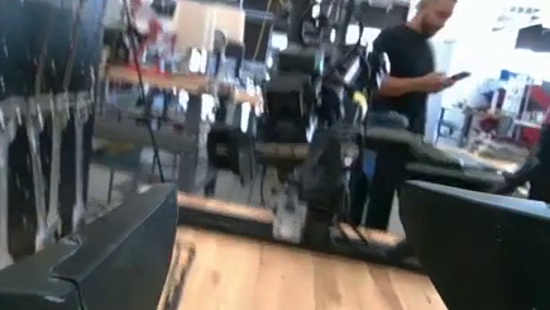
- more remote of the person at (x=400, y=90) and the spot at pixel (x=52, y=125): The person at (x=400, y=90)
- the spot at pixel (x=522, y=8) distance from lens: 4.454m
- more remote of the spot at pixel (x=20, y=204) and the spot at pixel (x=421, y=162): The spot at pixel (x=421, y=162)
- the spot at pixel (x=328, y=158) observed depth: 0.467m
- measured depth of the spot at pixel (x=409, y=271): 0.767m
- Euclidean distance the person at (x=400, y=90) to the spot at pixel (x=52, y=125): 1.839m
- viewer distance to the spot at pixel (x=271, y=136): 0.493m
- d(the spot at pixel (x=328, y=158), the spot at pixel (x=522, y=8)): 5.026m
